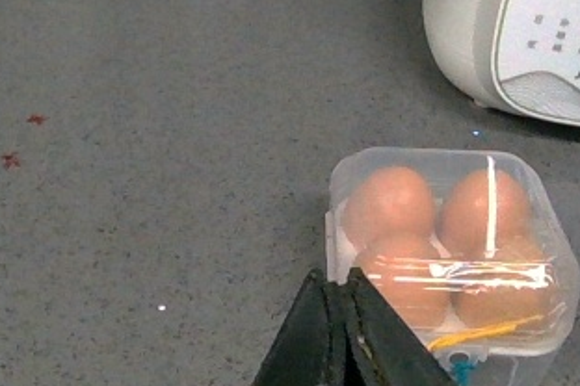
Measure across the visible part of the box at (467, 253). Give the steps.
Real span ≈ 11.8 cm
Endpoints: (350, 158), (568, 335)
Apparent span = √((568 - 350)² + (335 - 158)²) = 281 px
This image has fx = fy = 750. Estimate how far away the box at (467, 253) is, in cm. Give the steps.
Depth = focal length · real span / apparent span = 750 · 11.8 / 281 = 31.5 cm
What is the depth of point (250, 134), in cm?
48.0
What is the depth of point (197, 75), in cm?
54.7
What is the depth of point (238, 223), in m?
0.400
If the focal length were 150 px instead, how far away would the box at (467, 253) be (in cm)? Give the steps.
Depth = focal length · real span / apparent span = 150 · 11.8 / 281 = 6.3 cm
